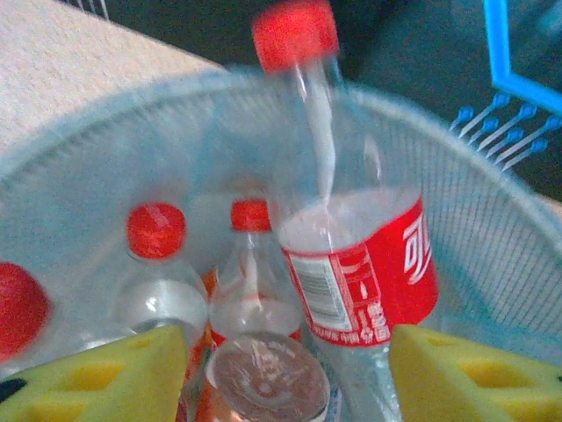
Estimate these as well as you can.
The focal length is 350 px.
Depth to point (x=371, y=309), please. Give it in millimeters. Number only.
133
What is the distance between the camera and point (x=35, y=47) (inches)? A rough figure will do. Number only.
17
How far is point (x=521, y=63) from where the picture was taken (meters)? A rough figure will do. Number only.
0.37
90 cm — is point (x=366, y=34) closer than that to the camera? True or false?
True
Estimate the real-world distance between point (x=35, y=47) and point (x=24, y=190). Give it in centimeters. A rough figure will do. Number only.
45
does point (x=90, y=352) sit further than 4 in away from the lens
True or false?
False
